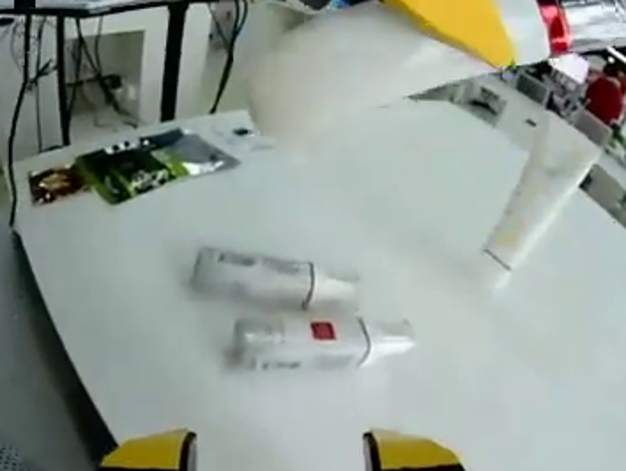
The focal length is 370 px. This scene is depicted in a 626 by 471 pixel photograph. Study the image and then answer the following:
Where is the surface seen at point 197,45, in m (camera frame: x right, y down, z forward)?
(-0.596, -1.045, 1.774)

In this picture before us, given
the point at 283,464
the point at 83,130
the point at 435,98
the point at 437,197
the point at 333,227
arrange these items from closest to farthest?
the point at 283,464 < the point at 333,227 < the point at 437,197 < the point at 83,130 < the point at 435,98

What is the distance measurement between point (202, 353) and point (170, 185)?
0.630ft

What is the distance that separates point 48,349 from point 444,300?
328 millimetres

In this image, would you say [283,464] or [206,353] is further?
[206,353]

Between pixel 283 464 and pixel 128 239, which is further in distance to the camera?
pixel 128 239

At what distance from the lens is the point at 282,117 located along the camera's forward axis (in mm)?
126

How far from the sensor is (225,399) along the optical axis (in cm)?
20.4

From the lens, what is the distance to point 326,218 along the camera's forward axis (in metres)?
0.38

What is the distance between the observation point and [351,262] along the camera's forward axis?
33.5cm

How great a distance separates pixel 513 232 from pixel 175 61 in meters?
0.69

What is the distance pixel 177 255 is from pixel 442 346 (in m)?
0.23

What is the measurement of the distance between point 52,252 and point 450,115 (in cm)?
97.0

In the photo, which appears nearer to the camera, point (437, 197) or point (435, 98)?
point (437, 197)

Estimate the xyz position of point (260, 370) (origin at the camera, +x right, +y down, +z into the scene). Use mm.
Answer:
(-33, 86, 226)

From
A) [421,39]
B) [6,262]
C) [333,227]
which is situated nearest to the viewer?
[421,39]

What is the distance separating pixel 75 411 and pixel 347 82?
217mm

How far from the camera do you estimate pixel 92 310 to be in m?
0.22

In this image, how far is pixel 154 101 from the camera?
1815 millimetres

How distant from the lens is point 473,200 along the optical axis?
52.8cm

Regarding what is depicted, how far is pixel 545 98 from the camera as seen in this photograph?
10.893 ft

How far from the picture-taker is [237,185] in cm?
38.1

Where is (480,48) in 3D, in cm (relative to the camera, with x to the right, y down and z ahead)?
(5.2, -5.8, 9.7)
